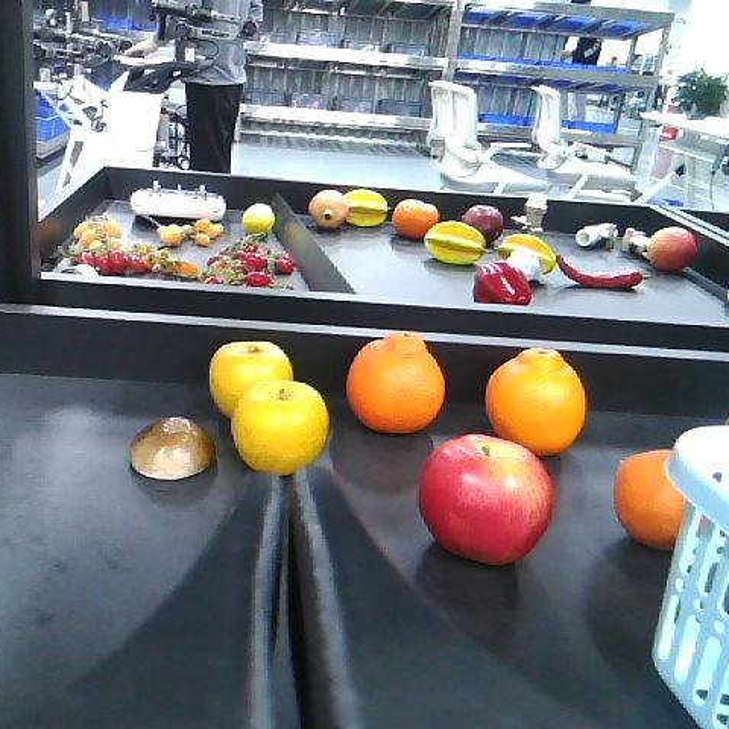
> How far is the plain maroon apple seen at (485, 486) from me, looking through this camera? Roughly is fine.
Roughly 53 cm from the viewpoint.
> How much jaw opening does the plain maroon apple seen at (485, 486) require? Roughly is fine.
I'd say 9 cm.
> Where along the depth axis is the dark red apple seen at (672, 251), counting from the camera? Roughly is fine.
The camera is 136 cm from the dark red apple seen at (672, 251).
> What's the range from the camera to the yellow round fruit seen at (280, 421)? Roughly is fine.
The camera is 62 cm from the yellow round fruit seen at (280, 421).
